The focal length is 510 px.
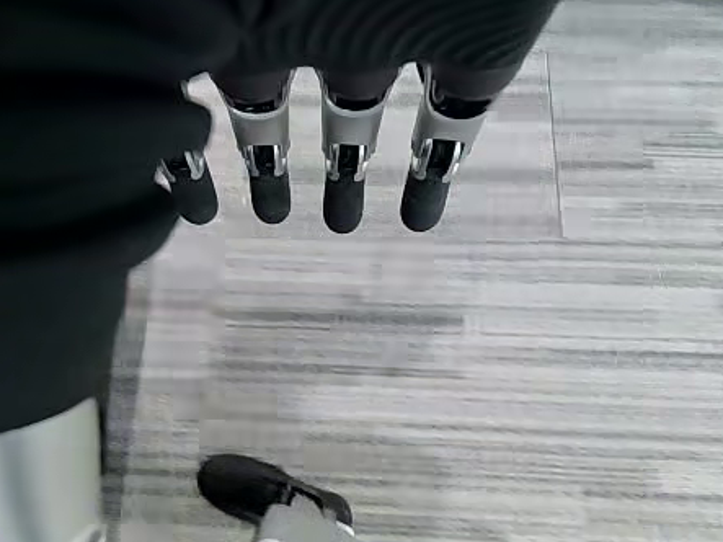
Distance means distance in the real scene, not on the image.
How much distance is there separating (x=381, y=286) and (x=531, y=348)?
207mm

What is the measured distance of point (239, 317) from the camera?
0.66m

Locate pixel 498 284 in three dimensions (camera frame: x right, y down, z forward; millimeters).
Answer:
(180, 21, 713)

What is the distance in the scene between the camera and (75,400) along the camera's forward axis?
71mm

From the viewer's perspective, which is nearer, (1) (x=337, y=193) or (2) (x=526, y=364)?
(1) (x=337, y=193)

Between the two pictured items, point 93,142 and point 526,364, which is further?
point 526,364

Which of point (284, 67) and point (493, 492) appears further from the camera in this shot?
point (493, 492)

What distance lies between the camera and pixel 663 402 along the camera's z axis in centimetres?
66.6

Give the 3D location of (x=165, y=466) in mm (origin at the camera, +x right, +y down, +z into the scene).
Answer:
(-236, 235, 578)

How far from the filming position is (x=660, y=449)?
25.31 inches

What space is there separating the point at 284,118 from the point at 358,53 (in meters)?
0.07

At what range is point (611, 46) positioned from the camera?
0.89 m

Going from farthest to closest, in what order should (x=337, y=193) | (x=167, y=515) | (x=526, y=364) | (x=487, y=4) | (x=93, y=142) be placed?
1. (x=526, y=364)
2. (x=167, y=515)
3. (x=337, y=193)
4. (x=487, y=4)
5. (x=93, y=142)

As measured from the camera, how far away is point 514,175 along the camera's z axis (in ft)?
2.56

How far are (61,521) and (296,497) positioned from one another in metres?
0.51

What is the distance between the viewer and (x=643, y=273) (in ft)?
2.41

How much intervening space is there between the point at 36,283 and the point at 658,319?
2.546 feet

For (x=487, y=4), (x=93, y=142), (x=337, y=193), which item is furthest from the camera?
(x=337, y=193)

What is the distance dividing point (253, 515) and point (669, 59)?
0.89 metres

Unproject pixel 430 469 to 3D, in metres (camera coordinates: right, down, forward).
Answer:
(0.084, 0.241, 0.611)

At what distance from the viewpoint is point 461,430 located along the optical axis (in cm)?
63.2

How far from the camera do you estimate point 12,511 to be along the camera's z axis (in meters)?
0.06

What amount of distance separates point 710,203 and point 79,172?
887mm
